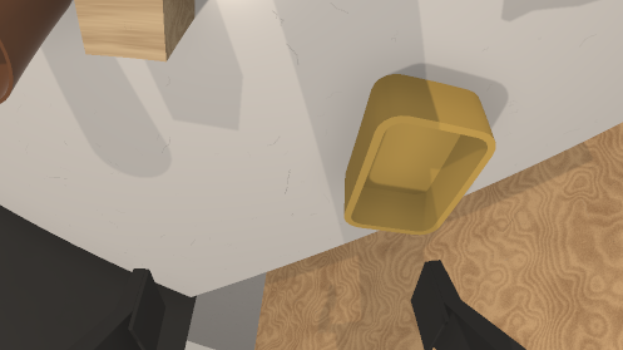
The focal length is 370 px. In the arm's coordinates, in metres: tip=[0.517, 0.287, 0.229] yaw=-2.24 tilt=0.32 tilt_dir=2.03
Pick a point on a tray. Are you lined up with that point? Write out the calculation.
Tray: at (415, 156)
Going straight down, the gripper lands at: (315, 44)
Offset right in the picture ≈ 0.089 m
Offset up in the picture ≈ -0.097 m
Picture right, in the arm's axes = (cos(yaw), sin(yaw)) = (cos(-2.24), sin(-2.24)) = (-0.620, -0.784)
Picture up, in the arm's axes = (-sin(yaw), cos(yaw)) = (0.784, -0.620)
Move = offset right × picture right + offset up × picture up = 0.089 × (-0.620, -0.784) + (-0.097) × (0.784, -0.620) = (-0.131, -0.010) m
New position = tip + move = (0.517, 0.287) + (-0.131, -0.010) = (0.386, 0.277) m
Distance to move = √((-0.131)² + (-0.010)²) = 0.131 m
Lined up (within 0.02 m)? 0.131 ≥ 0.02, so no
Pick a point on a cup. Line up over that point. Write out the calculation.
Cup: at (11, 15)
Going straight down, the gripper lands at: (315, 44)
Offset right in the picture ≈ -0.158 m
Offset up in the picture ≈ 0.070 m
Picture right, in the arm's axes = (cos(yaw), sin(yaw)) = (cos(-2.24), sin(-2.24)) = (-0.620, -0.784)
Picture up, in the arm's axes = (-sin(yaw), cos(yaw)) = (0.784, -0.620)
Move = offset right × picture right + offset up × picture up = -0.158 × (-0.620, -0.784) + 0.070 × (0.784, -0.620) = (0.153, 0.080) m
New position = tip + move = (0.517, 0.287) + (0.153, 0.080) = (0.670, 0.367) m
Distance to move = √(0.153² + 0.080²) = 0.173 m
Lined up before moving (within 0.02 m)? 0.173 ≥ 0.02, so no
